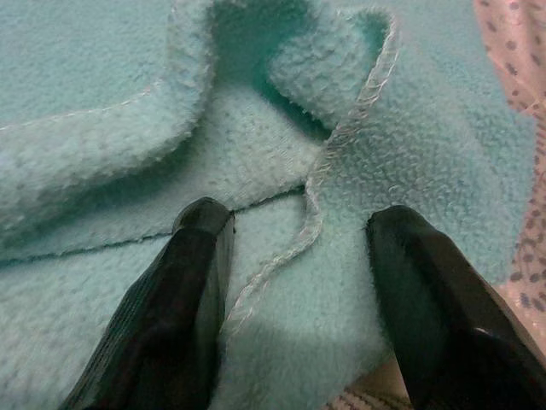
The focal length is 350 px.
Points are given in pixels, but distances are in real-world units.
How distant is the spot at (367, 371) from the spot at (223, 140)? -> About 69 millimeters
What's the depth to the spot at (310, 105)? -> About 91 millimeters
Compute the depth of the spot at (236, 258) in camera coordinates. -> About 93 millimeters
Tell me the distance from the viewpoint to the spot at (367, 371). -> About 85 millimeters
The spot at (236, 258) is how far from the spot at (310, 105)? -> About 45 millimeters
